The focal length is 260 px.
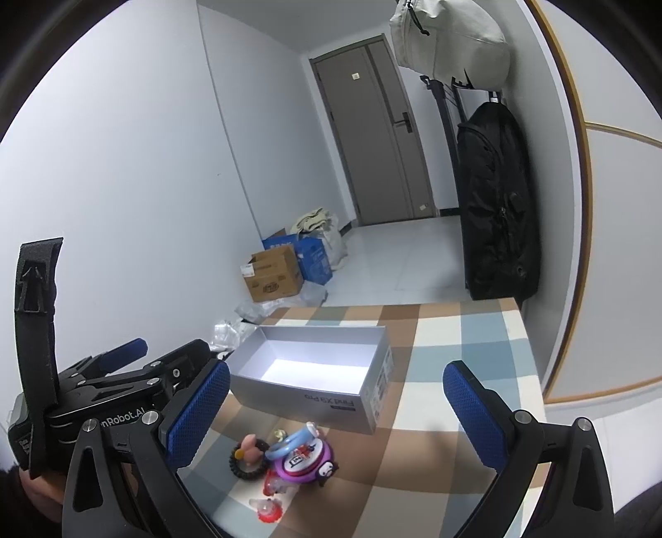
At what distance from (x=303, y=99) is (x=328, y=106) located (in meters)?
0.326

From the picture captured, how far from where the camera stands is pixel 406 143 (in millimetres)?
2086

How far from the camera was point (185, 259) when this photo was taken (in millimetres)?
1014

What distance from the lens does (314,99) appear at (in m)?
2.096

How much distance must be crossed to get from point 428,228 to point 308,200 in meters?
1.060

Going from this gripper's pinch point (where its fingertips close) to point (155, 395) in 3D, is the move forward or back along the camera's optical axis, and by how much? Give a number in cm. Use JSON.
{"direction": "back", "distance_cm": 3.7}

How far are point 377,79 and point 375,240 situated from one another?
1.629 m

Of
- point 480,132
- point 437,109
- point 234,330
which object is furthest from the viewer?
point 437,109

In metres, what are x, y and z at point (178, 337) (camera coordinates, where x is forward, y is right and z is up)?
(0.956, -0.708, -0.219)

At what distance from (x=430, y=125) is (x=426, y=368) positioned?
240.2 centimetres

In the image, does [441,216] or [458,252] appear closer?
[458,252]

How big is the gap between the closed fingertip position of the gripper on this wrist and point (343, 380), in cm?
17.9

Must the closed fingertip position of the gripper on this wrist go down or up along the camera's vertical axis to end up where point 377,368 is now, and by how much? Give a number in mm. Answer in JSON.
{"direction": "down", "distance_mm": 40}

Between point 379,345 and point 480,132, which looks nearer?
point 379,345

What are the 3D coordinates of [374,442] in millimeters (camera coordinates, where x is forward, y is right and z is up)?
(206, 34, -145)

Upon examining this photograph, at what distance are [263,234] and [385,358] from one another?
1.410m

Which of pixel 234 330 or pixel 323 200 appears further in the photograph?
pixel 323 200

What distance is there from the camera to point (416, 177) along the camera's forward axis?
7.315 feet

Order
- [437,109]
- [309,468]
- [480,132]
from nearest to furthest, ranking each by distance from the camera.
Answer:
[309,468] → [480,132] → [437,109]

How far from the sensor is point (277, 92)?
5.182ft

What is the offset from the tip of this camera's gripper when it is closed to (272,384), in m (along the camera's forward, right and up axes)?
(0.098, -0.064, -0.056)

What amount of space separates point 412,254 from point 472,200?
127.3cm

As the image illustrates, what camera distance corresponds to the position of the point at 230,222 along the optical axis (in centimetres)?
125.8

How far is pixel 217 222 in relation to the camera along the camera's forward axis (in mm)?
1180

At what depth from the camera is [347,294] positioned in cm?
141.4

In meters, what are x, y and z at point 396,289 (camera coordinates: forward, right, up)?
(1.323, 0.305, -0.010)

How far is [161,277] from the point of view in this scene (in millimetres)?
901
